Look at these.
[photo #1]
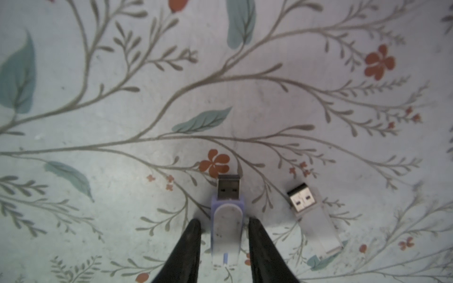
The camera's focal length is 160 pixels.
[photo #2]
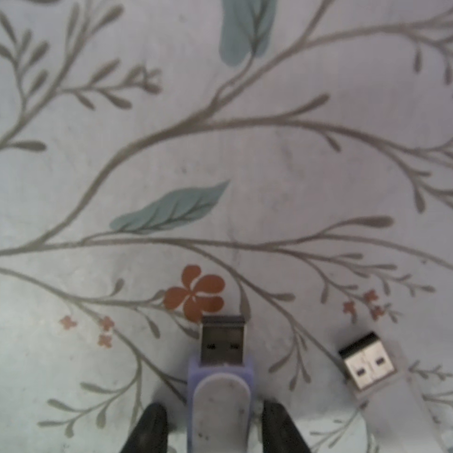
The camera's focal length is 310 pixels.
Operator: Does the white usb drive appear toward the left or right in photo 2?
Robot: right
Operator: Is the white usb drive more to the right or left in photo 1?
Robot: right
